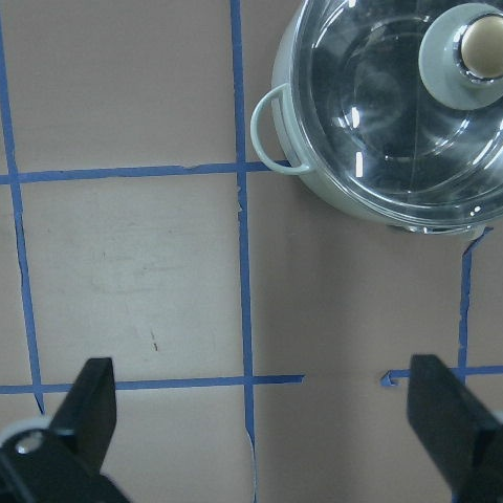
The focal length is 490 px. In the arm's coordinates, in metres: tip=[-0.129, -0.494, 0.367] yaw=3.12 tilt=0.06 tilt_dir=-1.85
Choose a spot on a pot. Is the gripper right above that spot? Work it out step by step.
Pot: at (385, 200)
Where the gripper would land: (238, 236)
Gap right in the image ≈ 0.112 m
Gap up in the image ≈ 0.042 m
Image right, in the arm's axes = (cos(yaw), sin(yaw)) = (cos(3.12), sin(3.12)) = (-1.000, 0.022)
Image up, in the arm's axes = (-sin(yaw), cos(yaw)) = (-0.022, -1.000)
Move = gap right · image right + gap up · image up = 0.112 · (-1.000, 0.022) + 0.042 · (-0.022, -1.000) = (-0.113, -0.040) m
Target = tip + move = (-0.129, -0.494) + (-0.113, -0.040) = (-0.242, -0.534) m
Length of the move = √((-0.113)² + (-0.040)²) = 0.120 m
Lined up (within 0.02 m)? 0.120 ≥ 0.02, so no
